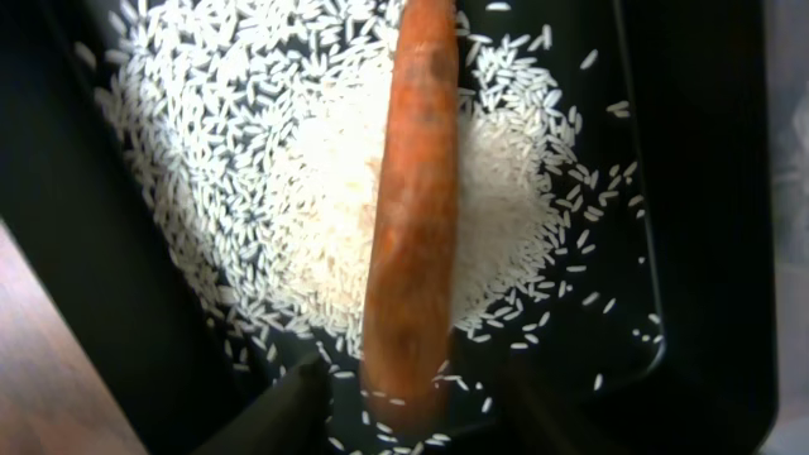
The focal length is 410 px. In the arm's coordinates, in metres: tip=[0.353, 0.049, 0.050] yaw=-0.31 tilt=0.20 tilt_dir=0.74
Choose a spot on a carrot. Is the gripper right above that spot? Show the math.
Carrot: pixel (408, 296)
Going straight down, the gripper lands at: (393, 306)
Error right in the image ≈ 0.005 m
Error up in the image ≈ 0.004 m
Image right, in the arm's axes = (cos(yaw), sin(yaw)) = (cos(-0.31), sin(-0.31)) = (0.952, -0.305)
Image up, in the arm's axes = (-sin(yaw), cos(yaw)) = (0.305, 0.952)
Move = error right × image right + error up × image up = 0.005 × (0.952, -0.305) + 0.004 × (0.305, 0.952) = (0.006, 0.002) m
Target = tip + move = (0.353, 0.049) + (0.006, 0.002) = (0.359, 0.051) m
Length of the move = √(0.006² + 0.002²) = 0.006 m
Lined up (within 0.02 m)? 0.006 < 0.02, so yes
